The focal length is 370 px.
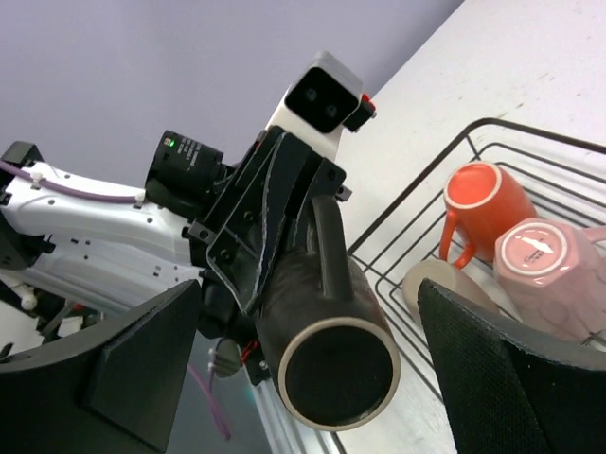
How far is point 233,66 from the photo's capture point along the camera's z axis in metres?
0.694

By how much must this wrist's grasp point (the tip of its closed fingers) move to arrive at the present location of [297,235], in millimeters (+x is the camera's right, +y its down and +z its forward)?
(-6, -17, 71)

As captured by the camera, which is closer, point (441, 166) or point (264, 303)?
point (264, 303)

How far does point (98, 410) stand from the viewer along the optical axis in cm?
7.8

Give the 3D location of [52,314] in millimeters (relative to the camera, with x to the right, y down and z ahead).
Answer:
(-1007, 319, 1436)

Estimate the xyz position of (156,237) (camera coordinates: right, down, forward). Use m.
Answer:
(-0.155, 0.005, 0.374)

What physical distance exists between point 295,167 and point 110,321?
6.35 inches

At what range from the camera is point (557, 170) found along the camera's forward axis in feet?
1.493

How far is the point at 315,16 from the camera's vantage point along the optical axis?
0.707m

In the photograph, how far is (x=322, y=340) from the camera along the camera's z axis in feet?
0.420

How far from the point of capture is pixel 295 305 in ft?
0.471

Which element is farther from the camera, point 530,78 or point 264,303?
point 530,78

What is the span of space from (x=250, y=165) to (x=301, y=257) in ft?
0.298

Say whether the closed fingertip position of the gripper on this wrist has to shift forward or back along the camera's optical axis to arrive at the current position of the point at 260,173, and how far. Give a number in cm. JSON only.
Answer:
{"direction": "forward", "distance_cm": 8.4}

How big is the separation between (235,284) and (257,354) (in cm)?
42.9

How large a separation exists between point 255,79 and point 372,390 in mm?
700

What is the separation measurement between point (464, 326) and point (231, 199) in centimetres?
18.3

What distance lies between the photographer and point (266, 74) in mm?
725

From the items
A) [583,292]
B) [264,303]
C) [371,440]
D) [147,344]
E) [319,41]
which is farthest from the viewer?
[319,41]

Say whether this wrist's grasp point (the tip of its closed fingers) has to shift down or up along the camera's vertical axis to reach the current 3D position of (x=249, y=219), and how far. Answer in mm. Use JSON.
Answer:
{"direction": "up", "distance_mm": 26}

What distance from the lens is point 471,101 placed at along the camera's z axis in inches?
23.78

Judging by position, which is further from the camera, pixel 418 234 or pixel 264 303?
pixel 418 234

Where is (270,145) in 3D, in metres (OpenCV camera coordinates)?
(-0.026, -0.057, 0.241)

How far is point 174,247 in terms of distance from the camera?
377 mm

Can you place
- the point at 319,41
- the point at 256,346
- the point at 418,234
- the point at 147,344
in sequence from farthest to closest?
the point at 319,41, the point at 256,346, the point at 418,234, the point at 147,344

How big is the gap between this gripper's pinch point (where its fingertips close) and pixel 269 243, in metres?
0.060

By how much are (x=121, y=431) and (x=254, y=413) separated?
0.520 metres
